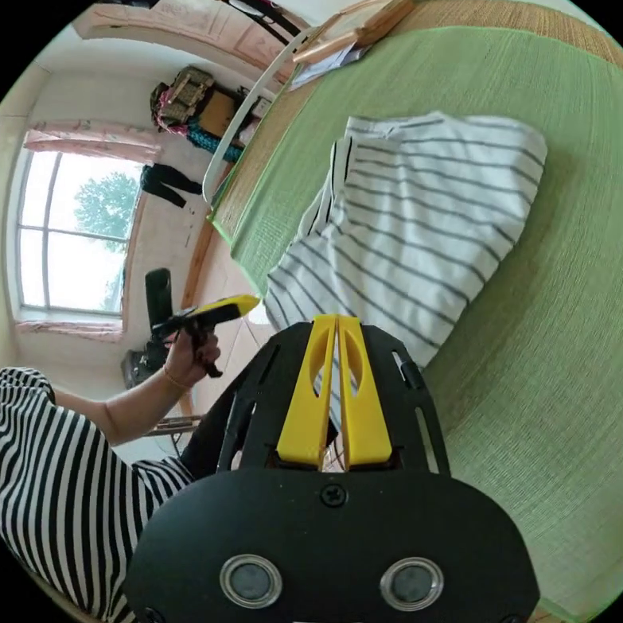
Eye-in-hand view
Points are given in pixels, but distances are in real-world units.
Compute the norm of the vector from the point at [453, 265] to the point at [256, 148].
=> roughly 72cm
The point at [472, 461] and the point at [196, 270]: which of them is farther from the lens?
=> the point at [196, 270]
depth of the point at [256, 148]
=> roughly 61cm
